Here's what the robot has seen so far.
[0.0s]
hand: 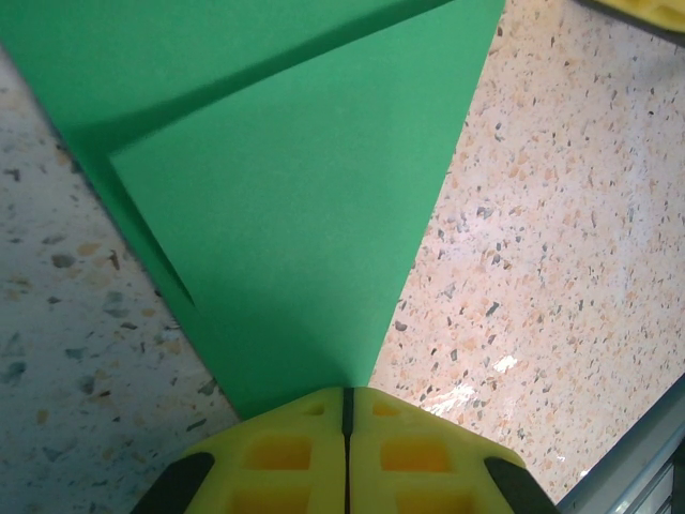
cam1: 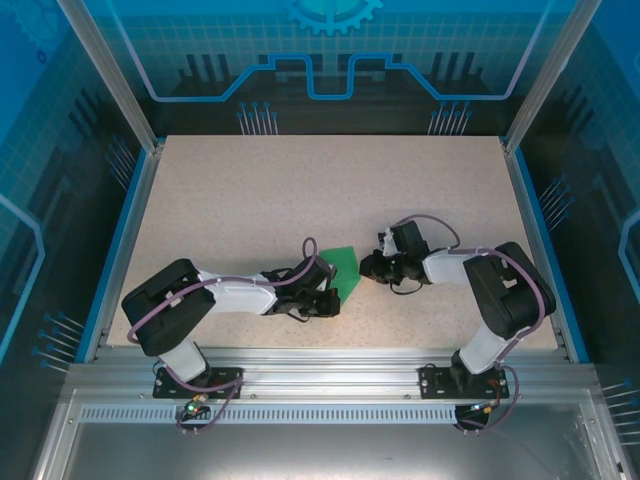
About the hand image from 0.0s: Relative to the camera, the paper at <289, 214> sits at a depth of 7.9 cm.
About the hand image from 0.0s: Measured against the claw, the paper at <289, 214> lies left.
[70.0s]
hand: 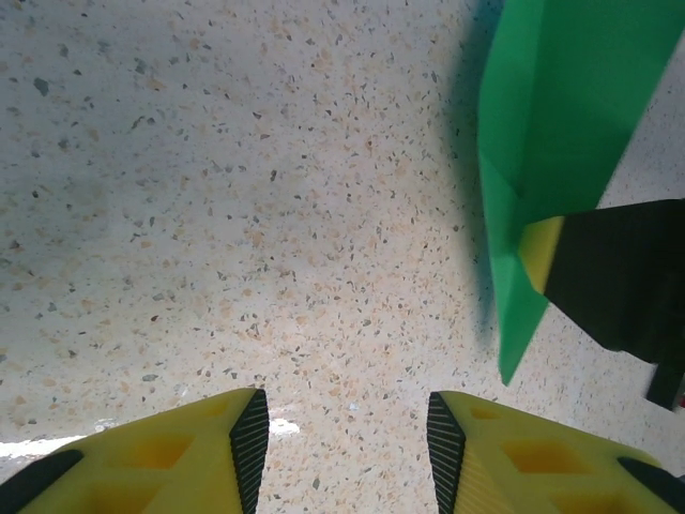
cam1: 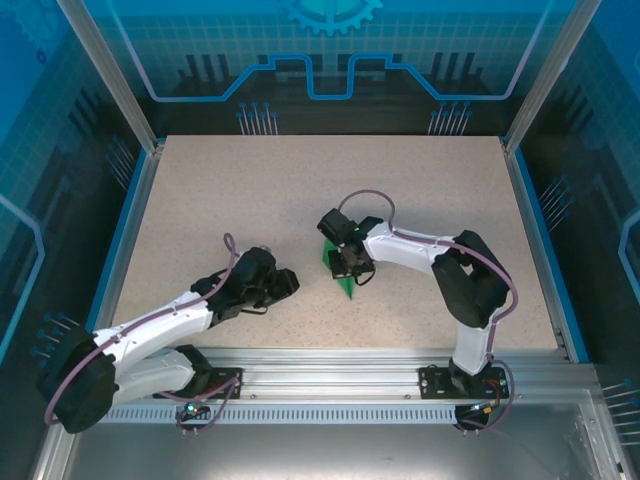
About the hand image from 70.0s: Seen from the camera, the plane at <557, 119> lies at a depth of 20.2 cm.
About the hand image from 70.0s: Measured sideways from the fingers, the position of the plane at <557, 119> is 10.1 cm to the right.
